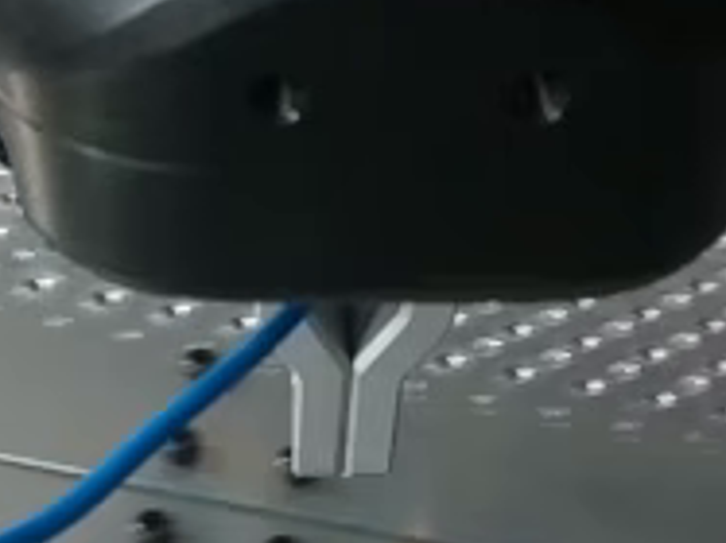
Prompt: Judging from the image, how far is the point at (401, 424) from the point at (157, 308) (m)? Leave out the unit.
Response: 0.078

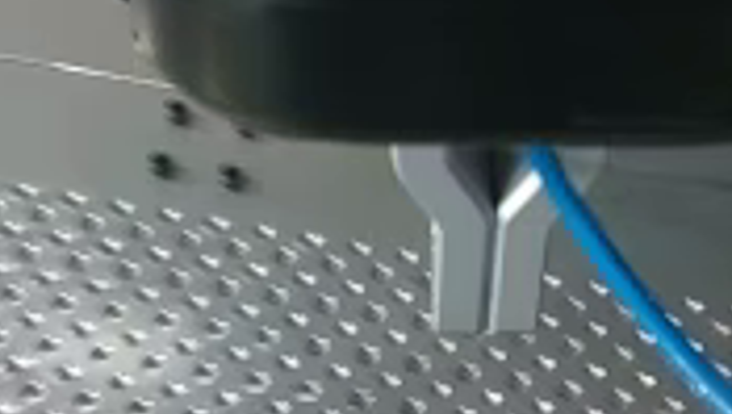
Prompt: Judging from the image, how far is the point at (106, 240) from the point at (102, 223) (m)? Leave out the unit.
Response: 0.009

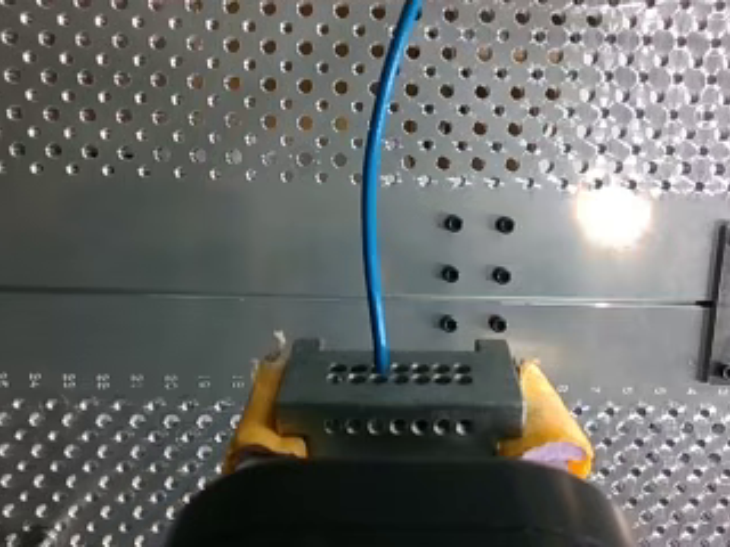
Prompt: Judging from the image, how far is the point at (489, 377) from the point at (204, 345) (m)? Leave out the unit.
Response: 0.321

